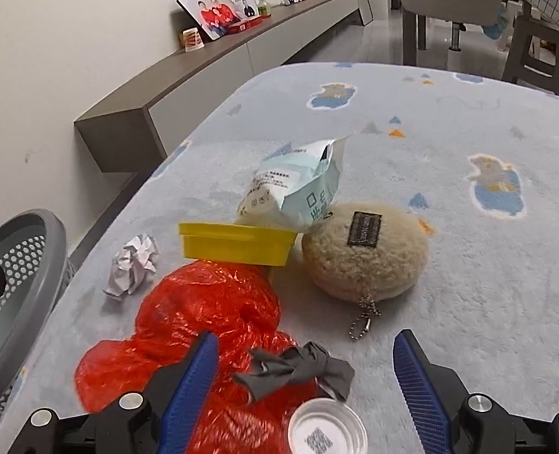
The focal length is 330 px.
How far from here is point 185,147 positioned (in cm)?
37.0

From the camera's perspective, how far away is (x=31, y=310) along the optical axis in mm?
216

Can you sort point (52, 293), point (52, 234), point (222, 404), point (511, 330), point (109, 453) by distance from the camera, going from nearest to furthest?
point (109, 453)
point (222, 404)
point (511, 330)
point (52, 293)
point (52, 234)

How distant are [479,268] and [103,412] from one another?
0.22 m

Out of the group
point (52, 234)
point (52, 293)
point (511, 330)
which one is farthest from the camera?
point (52, 234)

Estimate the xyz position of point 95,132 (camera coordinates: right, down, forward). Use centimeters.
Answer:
(-53.3, -28.3, 81.7)

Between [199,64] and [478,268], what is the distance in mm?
937

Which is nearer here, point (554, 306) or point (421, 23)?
point (554, 306)

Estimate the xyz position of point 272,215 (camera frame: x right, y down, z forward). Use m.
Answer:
(-0.003, -0.006, 0.169)

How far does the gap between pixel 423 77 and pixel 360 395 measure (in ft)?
1.47

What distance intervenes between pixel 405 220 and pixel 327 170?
0.06m

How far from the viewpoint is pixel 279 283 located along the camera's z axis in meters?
0.21

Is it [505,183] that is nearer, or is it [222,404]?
[222,404]

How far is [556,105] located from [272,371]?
530mm

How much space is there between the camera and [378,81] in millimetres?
421

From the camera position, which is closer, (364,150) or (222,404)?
(222,404)

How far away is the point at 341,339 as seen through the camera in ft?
0.58

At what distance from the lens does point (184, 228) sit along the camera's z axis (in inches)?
6.89

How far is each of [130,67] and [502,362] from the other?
48.11 inches

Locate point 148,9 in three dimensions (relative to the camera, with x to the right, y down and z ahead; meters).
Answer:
(-0.495, -0.812, 0.944)

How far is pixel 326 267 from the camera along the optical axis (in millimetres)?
174

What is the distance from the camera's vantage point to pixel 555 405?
0.11m

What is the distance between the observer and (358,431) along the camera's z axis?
0.434 feet
